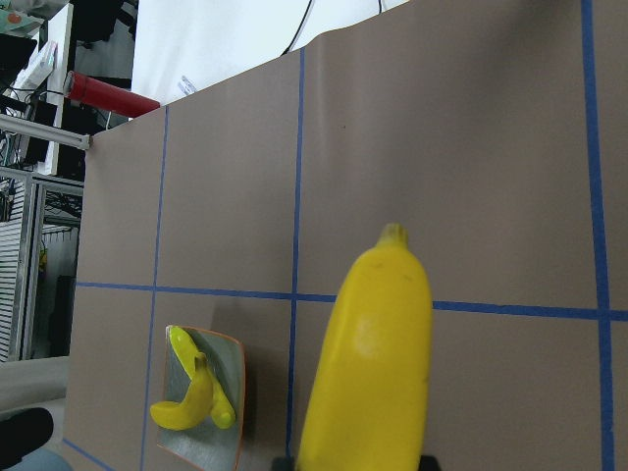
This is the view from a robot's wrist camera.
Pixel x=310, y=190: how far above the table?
about 0.0 inches

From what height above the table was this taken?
about 19.9 inches

